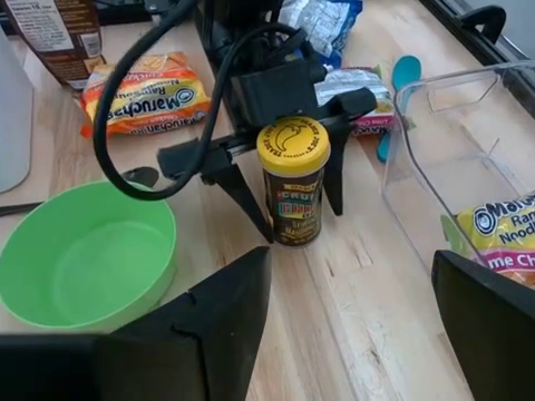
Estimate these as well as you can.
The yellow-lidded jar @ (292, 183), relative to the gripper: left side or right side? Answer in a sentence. The side of the gripper that the yellow-lidded jar @ (292, 183) is on is the left.
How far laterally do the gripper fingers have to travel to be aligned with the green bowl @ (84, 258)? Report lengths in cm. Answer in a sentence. Lining my fingers up with the green bowl @ (84, 258) takes a sideways move of 20.7 centimeters to the left.
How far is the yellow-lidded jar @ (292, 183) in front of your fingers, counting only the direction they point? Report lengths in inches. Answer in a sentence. Projected onto the approach axis, the distance from the fingertips to the yellow-lidded jar @ (292, 183) comes to 5.6 inches.
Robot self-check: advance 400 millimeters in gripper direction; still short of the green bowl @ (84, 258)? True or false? false
